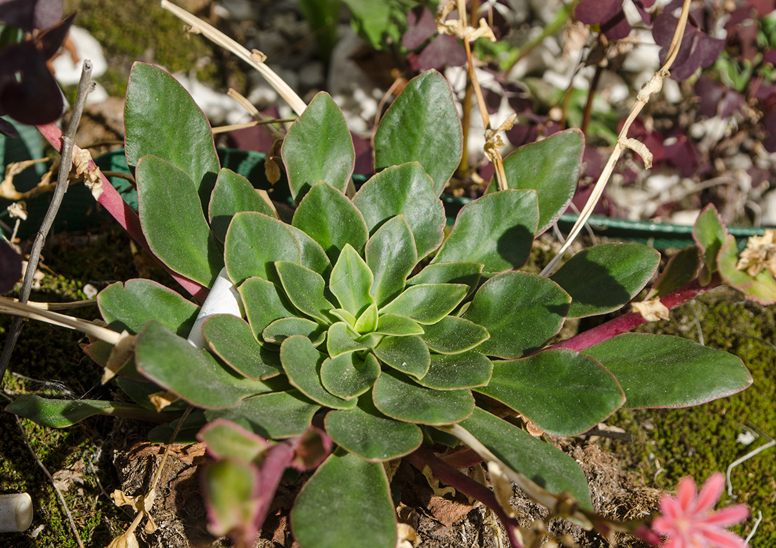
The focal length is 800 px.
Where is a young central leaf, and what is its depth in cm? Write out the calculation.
Location: (390, 258)
Opposite edges: (383, 305), (398, 215)
Apparent span = √((398 - 383)² + (305 - 215)²) = 91 px
True span ≈ 3.4 cm
Depth = focal length · true span / apparent span = 800 · 3.4 / 91 = 29.9 cm
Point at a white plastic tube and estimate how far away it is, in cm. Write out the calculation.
Location: (216, 305)
Opposite edges: (191, 343), (231, 281)
Apparent span = √((231 - 191)² + (343 - 281)²) = 74 px
True span ≈ 2.7 cm
Depth = focal length · true span / apparent span = 800 · 2.7 / 74 = 29.2 cm
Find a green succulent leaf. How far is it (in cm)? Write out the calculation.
Location: (669, 370)
Opposite edges: (586, 353), (750, 383)
Apparent span = √((750 - 586)² + (383 - 353)²) = 167 px
True span ≈ 5.8 cm
Depth = focal length · true span / apparent span = 800 · 5.8 / 167 = 27.8 cm
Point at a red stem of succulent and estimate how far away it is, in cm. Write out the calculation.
Location: (122, 213)
Opposite edges: (44, 125), (202, 300)
Apparent span = √((202 - 44)² + (300 - 125)²) = 236 px
True span ≈ 8.8 cm
Depth = focal length · true span / apparent span = 800 · 8.8 / 236 = 29.8 cm
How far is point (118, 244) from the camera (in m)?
0.383
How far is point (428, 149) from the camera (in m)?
0.326
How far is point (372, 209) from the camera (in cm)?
31.5
